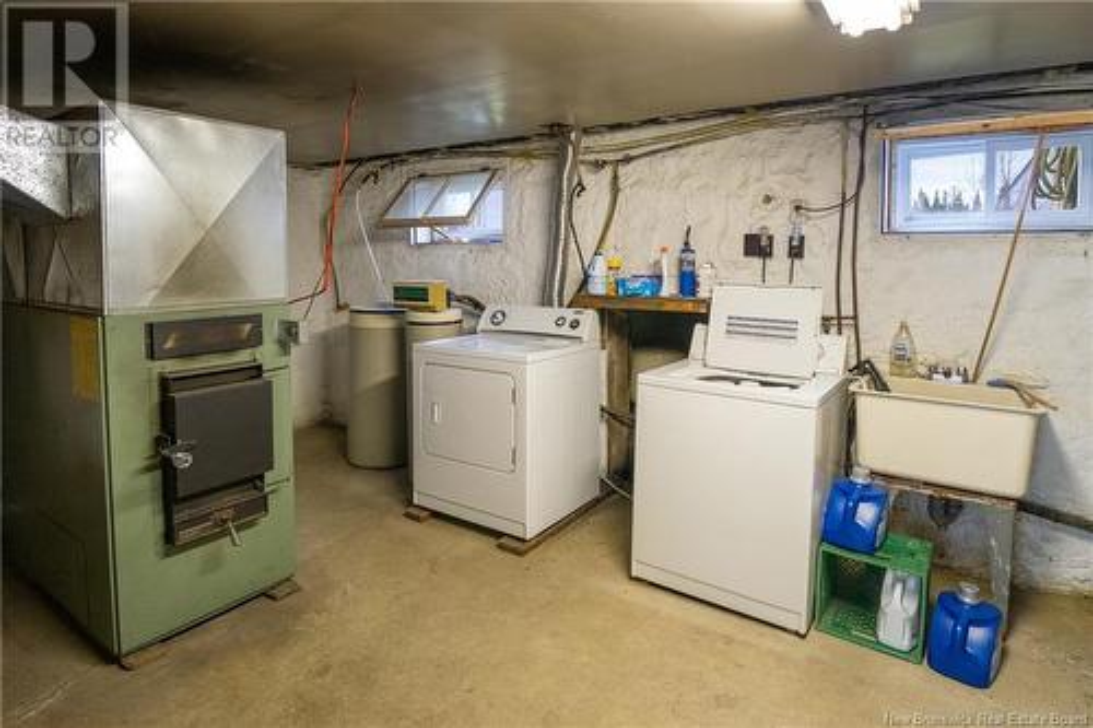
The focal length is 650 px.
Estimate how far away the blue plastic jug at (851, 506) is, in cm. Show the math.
Edges: (855, 468), (855, 552)
Real size: about 28.8 cm
Apparent size = 552 - 468 = 84 px
Depth = focal length * real size / apparent size = 650 * 28.8 / 84 = 222.9 cm
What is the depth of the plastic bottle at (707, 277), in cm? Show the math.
Edges: (707, 261), (705, 298)
Real size: about 17.4 cm
Apparent size = sqrt((707 - 705)^2 + (298 - 261)^2) = 37 px
Depth = focal length * real size / apparent size = 650 * 17.4 / 37 = 305.7 cm
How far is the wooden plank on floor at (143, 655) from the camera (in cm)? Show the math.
Edges: (121, 667), (165, 646)
Real size: about 15.5 cm
Apparent size = sqrt((165 - 121)^2 + (667 - 646)^2) = 49 px
Depth = focal length * real size / apparent size = 650 * 15.5 / 49 = 205.6 cm
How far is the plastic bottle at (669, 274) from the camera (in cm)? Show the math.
Edges: (667, 245), (667, 296)
Real size: about 25.5 cm
Apparent size = 296 - 245 = 51 px
Depth = focal length * real size / apparent size = 650 * 25.5 / 51 = 325.0 cm
